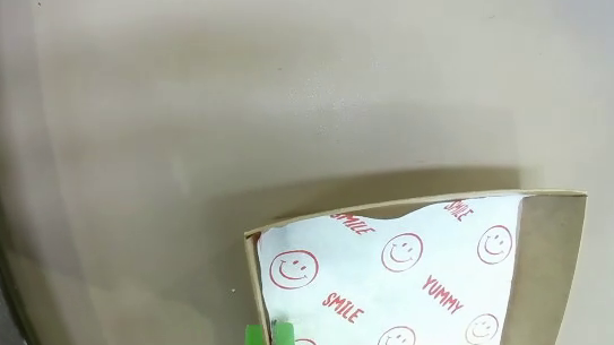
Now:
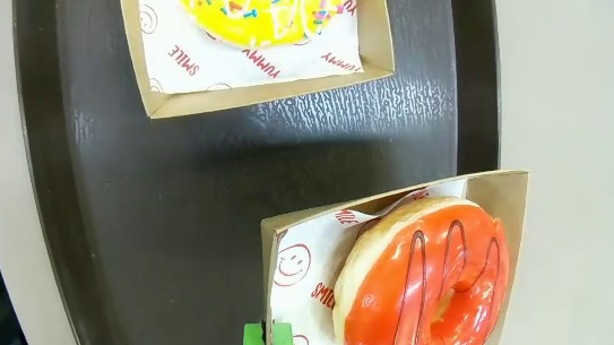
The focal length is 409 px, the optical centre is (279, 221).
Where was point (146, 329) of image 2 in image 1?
out of view
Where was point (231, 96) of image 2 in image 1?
out of view
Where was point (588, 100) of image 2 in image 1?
[303, 32]
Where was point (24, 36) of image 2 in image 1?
out of view
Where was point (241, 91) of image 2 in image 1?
out of view
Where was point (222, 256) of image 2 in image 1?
out of view
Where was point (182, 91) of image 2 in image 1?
out of view
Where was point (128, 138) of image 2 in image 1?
out of view
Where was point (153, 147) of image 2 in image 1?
out of view
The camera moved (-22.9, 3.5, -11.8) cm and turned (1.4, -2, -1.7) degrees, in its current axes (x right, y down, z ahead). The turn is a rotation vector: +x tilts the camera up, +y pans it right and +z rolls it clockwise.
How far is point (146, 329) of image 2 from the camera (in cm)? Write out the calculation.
In image 1: out of view, so can't triangulate
Depth ~ 28.1 cm
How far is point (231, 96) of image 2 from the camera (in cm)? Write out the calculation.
In image 1: out of view, so can't triangulate
Depth ~ 21.2 cm
